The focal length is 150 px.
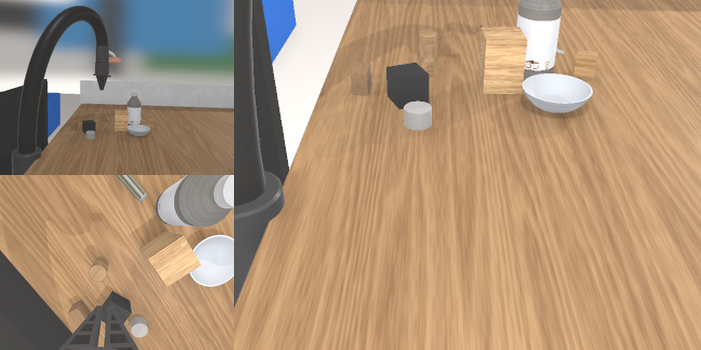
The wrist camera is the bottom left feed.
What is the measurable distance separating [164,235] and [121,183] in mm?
121

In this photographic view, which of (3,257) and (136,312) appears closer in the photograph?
(136,312)

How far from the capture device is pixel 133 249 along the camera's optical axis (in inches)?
11.75

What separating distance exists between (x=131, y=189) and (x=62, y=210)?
130mm

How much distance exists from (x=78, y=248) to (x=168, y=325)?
26.9 cm

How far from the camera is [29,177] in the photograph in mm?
266

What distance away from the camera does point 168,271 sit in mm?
222

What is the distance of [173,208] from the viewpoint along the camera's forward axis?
19.2 cm

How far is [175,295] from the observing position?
325 mm

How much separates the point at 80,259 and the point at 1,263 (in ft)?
1.544

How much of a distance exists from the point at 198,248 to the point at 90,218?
0.710ft

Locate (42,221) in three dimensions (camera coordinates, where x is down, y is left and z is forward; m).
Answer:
(-0.077, 0.141, 0.286)

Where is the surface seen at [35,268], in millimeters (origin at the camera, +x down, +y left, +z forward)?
(13, 168, 310)

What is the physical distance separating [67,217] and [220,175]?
23.9cm

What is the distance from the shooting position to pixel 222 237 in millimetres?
267

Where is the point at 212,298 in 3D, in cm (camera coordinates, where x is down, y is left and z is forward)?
(8.1, -21.5, 32.7)

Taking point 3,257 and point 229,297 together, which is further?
point 3,257

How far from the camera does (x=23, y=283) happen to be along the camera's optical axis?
633mm

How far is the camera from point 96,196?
273 millimetres

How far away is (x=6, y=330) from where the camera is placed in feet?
1.540
